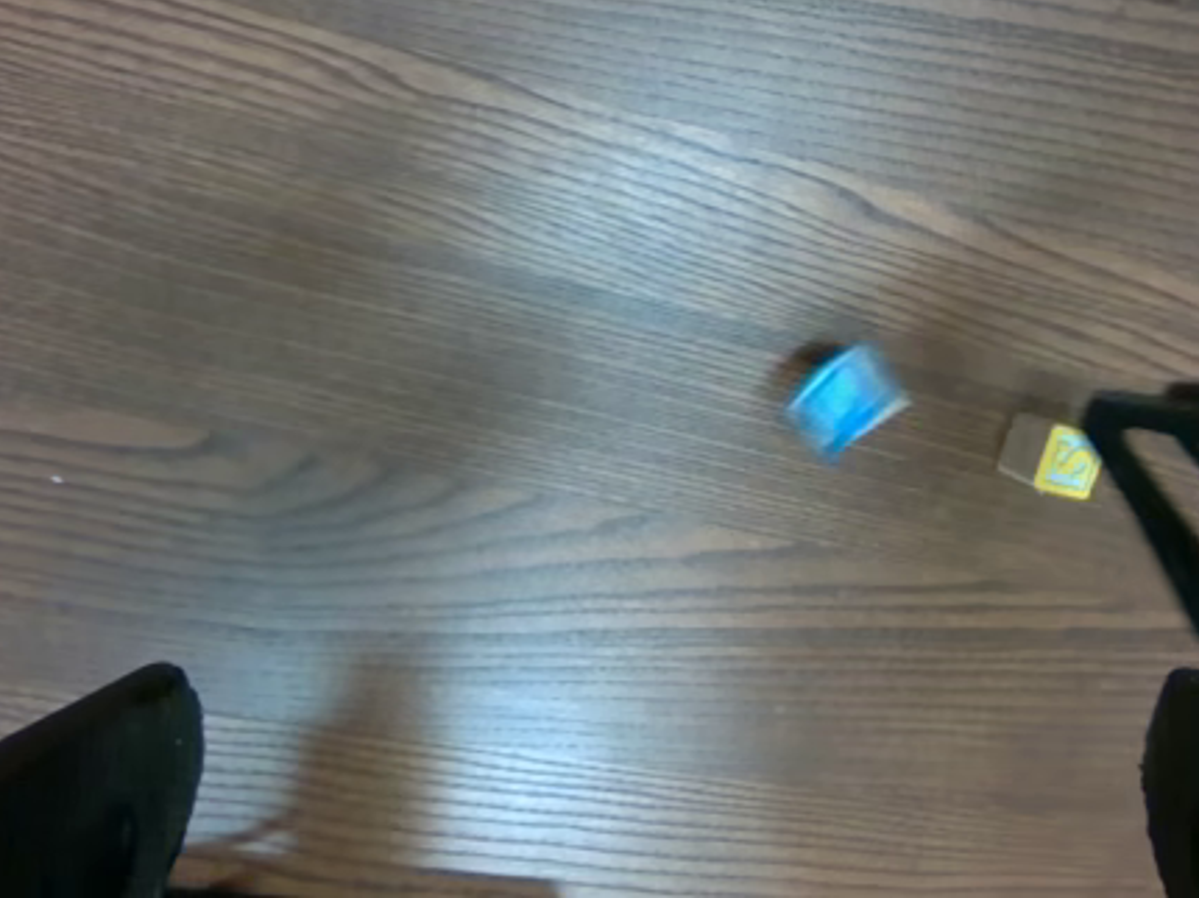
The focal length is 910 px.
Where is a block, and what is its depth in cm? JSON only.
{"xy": [1049, 455], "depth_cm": 39.6}
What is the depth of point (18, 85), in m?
0.324
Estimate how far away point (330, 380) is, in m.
0.363
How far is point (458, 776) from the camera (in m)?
0.405
